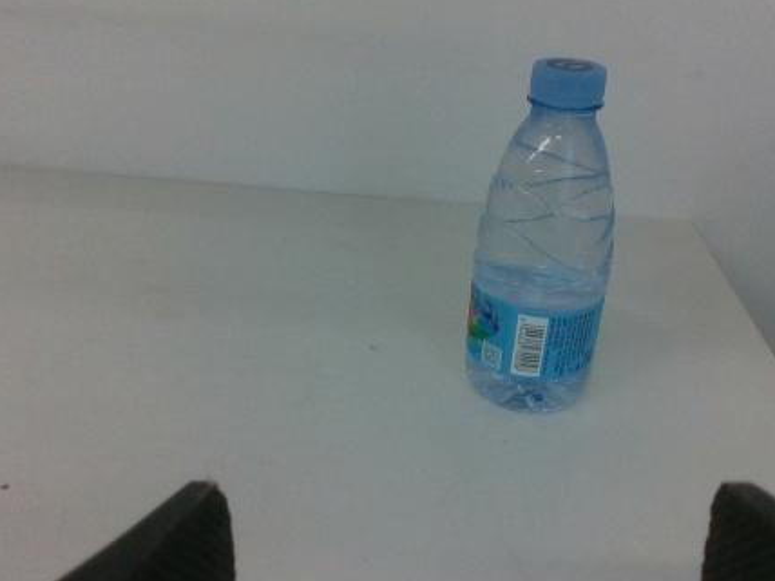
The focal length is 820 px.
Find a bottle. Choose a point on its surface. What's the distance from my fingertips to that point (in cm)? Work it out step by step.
Where the fingertips would meet: at (477, 533), depth ~ 11.9 cm
Bottle: at (549, 216), depth ~ 36.6 cm
Ahead = object depth - fingertip depth = 36.6 - 11.9 = 24.7 cm
Right of the fingertips ~ 4.6 cm
Down from the fingertips ~ -7.6 cm
Distance = sqrt(ahead**2 + right**2 + down**2) = sqrt(24.7**2 + 4.6**2 + (-7.6)**2) = 26.2 cm
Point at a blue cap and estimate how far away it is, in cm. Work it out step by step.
Pixel: (569, 80)
Edges: (531, 84), (603, 84)
Size in the image = 603 - 531 = 72 px
Actual size ~ 3.1 cm
Distance from the camera = focal length * actual size / size in the image = 820 * 3.1 / 72 = 35.3 cm
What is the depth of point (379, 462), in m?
0.374
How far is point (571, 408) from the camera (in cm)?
42.2
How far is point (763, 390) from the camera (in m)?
0.453
